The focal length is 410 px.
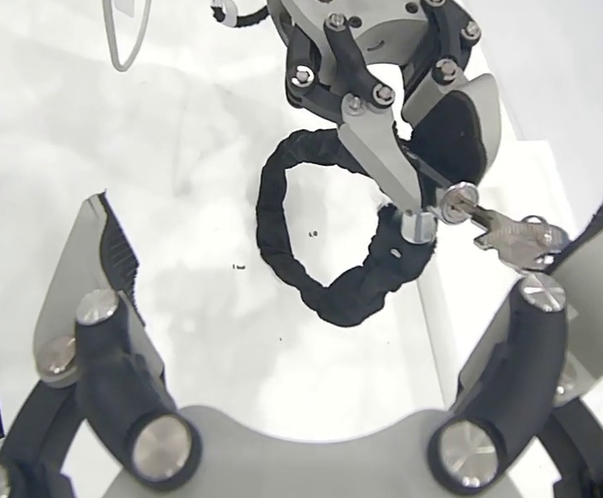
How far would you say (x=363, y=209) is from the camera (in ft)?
1.44

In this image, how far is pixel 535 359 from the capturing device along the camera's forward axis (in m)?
0.07

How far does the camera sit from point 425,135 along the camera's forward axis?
16.8 cm

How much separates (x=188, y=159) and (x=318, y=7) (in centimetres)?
28.0

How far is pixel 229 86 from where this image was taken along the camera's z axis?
1.368ft

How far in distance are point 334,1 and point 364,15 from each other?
0.045ft

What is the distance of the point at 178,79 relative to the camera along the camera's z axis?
0.40 m

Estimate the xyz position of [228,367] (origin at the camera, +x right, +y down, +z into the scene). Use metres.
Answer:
(-0.067, 0.105, 0.394)

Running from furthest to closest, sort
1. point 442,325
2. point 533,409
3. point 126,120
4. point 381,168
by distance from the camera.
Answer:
point 442,325 → point 126,120 → point 381,168 → point 533,409

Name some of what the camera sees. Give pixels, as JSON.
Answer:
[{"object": "key", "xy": [516, 239]}]

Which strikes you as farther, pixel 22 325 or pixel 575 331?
pixel 22 325

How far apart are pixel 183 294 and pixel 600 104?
1.65 meters

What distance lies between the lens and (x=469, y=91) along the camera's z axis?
0.447 feet

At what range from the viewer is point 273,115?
0.42m

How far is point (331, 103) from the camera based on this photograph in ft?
0.52

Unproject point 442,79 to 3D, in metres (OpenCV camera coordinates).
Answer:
(0.054, -0.065, 0.146)

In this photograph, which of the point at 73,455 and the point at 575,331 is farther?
the point at 73,455

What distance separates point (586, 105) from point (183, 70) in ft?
4.97
